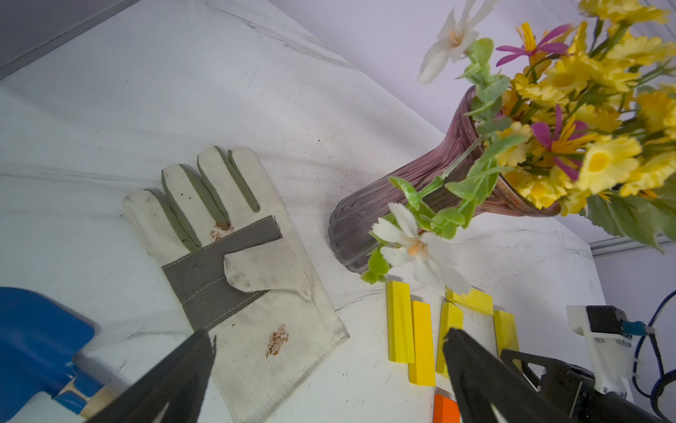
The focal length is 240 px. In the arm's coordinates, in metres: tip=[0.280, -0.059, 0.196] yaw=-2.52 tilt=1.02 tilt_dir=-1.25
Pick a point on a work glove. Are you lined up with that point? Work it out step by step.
Work glove: pixel (234, 249)
Spot straight below the gripper: (252, 342)
Gap right in the image: about -0.033 m
Gap up in the image: about 0.084 m
Image right, in the arm's axes = (cos(yaw), sin(yaw)) = (cos(-2.52), sin(-2.52)) = (-0.813, -0.582)
Image up, in the arm's axes = (-sin(yaw), cos(yaw)) = (0.582, -0.813)
Move = gap right * image right + gap up * image up = -0.033 * (-0.813, -0.582) + 0.084 * (0.582, -0.813) = (0.076, -0.049) m
New position = tip + move = (0.280, -0.059) + (0.076, -0.049) = (0.356, -0.108) m
Length of the move = sqrt(0.076^2 + (-0.049)^2) = 0.090 m
Lined up (within 0.02 m)? 0.090 >= 0.02, so no
